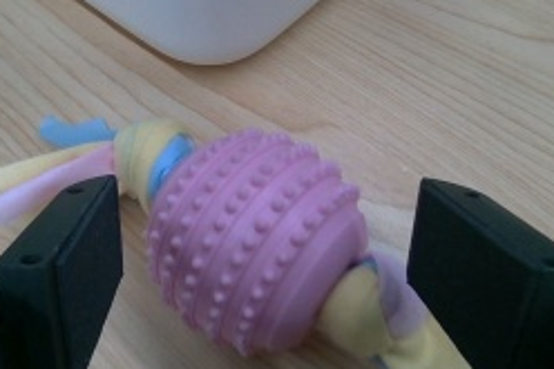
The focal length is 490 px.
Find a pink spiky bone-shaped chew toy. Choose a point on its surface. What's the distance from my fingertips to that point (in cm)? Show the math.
Where the fingertips would meet: pixel (265, 222), depth ≈ 11.2 cm
Pink spiky bone-shaped chew toy: pixel (264, 271), depth ≈ 10.2 cm
Ahead = object depth - fingertip depth = 10.2 - 11.2 = -1.0 cm
Right of the fingertips ≈ -0.1 cm
Down from the fingertips ≈ 1.0 cm
Straight-line distance = sqrt(ahead^2 + right^2 + down^2) = sqrt((-1.0)^2 + (-0.1)^2 + 1.0^2) = 1.4 cm
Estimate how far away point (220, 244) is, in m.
0.106
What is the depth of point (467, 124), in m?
0.184
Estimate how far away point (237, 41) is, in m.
0.176
